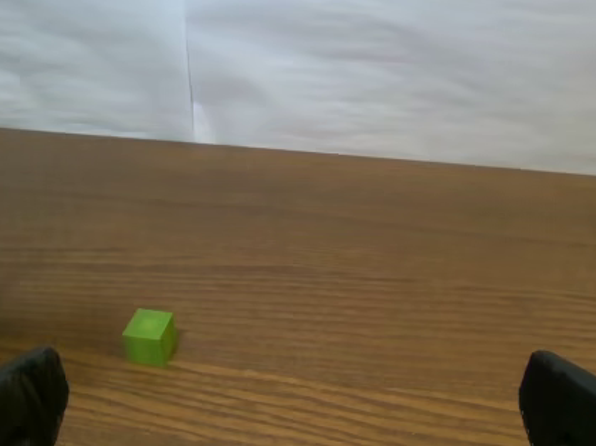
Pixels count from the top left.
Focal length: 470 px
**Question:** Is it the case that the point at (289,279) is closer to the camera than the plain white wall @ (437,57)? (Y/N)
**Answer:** Y

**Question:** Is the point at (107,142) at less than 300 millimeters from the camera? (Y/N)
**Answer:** N

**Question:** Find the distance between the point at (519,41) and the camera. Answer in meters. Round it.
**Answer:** 0.54 meters

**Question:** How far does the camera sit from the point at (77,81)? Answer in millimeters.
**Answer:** 640 millimeters

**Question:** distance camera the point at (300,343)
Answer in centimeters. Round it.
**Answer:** 34 centimeters

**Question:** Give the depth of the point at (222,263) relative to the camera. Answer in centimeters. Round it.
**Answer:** 42 centimeters

